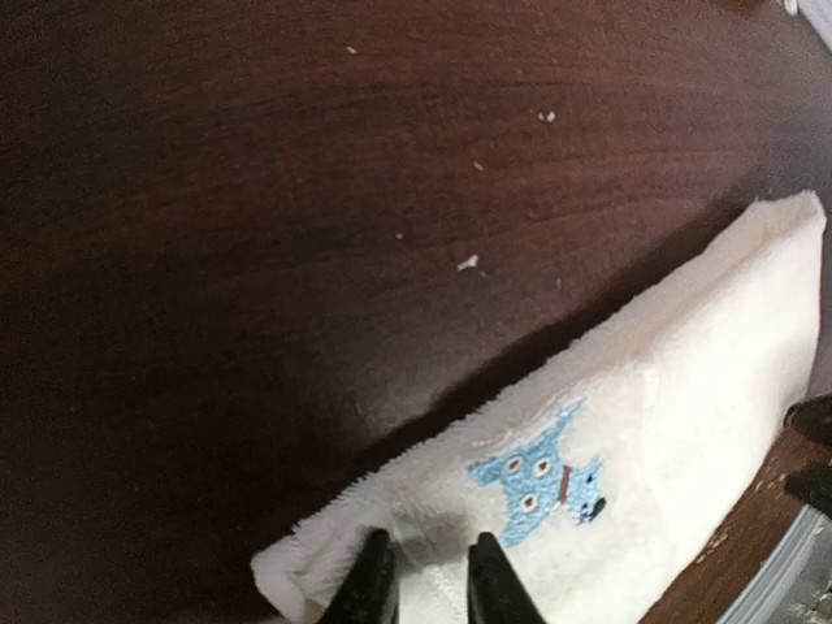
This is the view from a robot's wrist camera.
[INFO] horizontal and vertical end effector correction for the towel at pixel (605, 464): right: 4.9 centimetres; up: 0.4 centimetres
